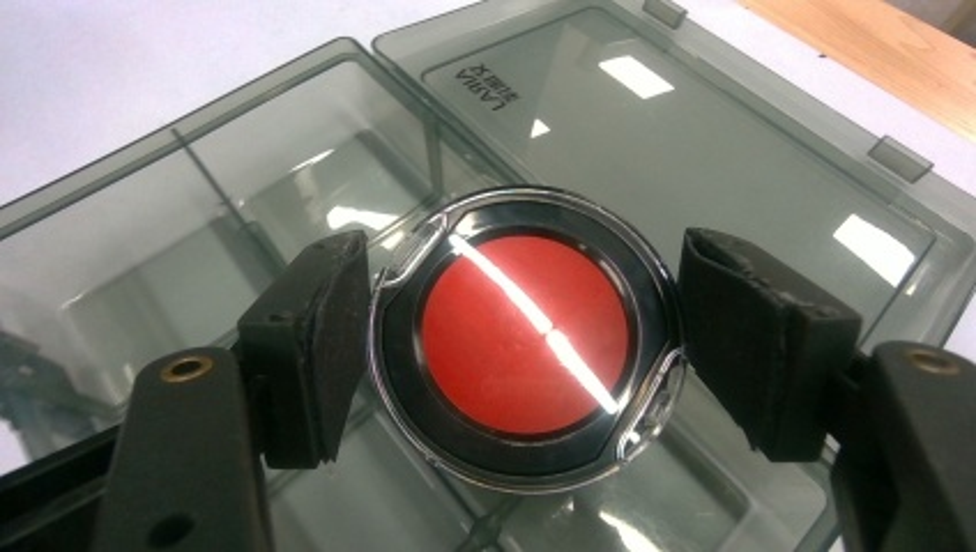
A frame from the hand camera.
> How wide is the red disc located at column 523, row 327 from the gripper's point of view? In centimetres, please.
It measures about 3.5 cm.
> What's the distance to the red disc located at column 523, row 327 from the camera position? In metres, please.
About 0.086 m.
